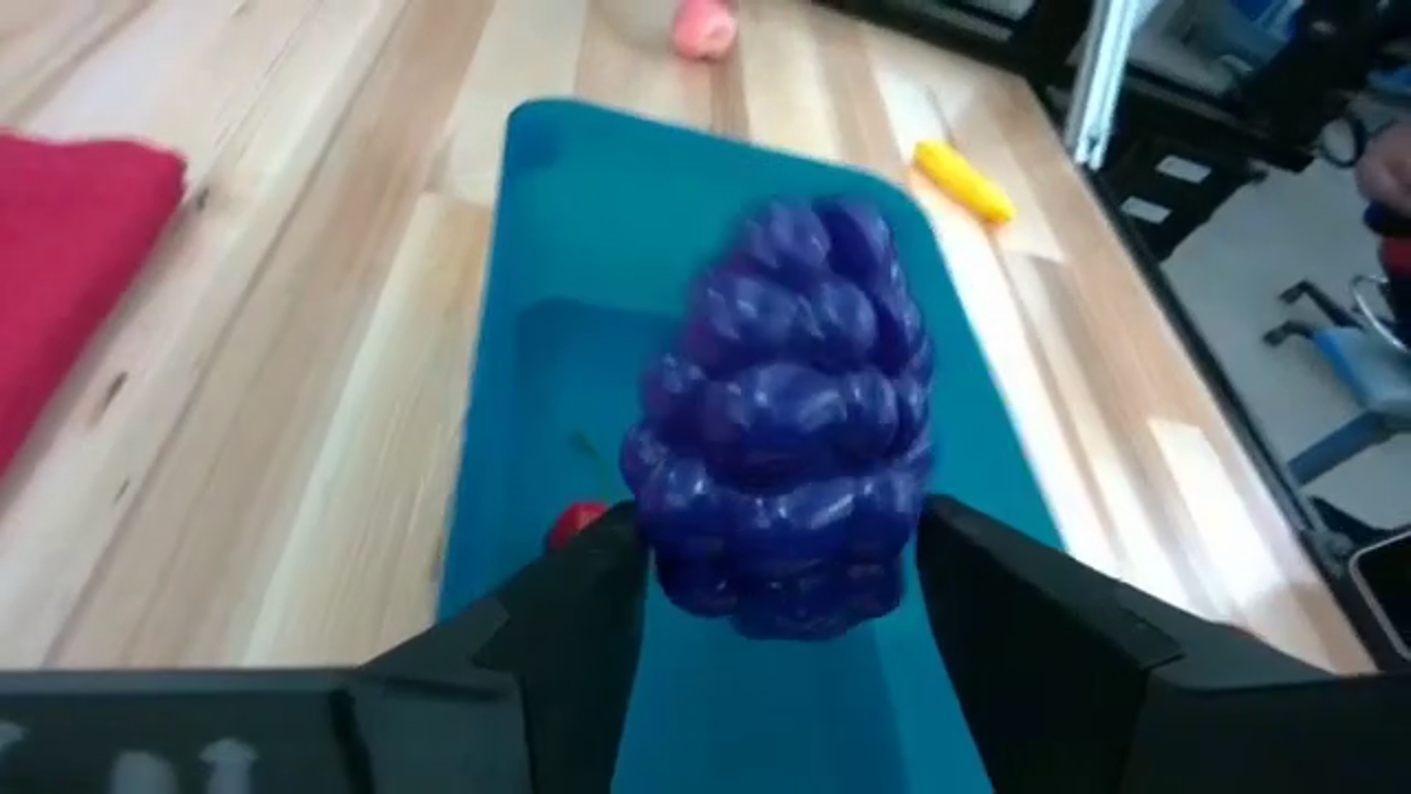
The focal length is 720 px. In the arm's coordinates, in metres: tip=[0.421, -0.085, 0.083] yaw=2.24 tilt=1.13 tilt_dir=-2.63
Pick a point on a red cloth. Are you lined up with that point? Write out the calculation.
Red cloth: at (91, 195)
Going straight down, the gripper lands at: (779, 528)
Error right in the image: about -0.173 m
Error up in the image: about 0.119 m
Image right, in the arm's axes = (cos(yaw), sin(yaw)) = (cos(2.24), sin(2.24)) = (-0.620, 0.784)
Image up, in the arm's axes = (-sin(yaw), cos(yaw)) = (-0.784, -0.620)
Move = error right * image right + error up * image up = -0.173 * (-0.620, 0.784) + 0.119 * (-0.784, -0.620) = (0.014, -0.209) m
New position = tip + move = (0.421, -0.085) + (0.014, -0.209) = (0.435, -0.294) m
Distance to move = sqrt(0.014^2 + (-0.209)^2) = 0.209 m
Lined up (within 0.02 m)? 0.209 >= 0.02, so no
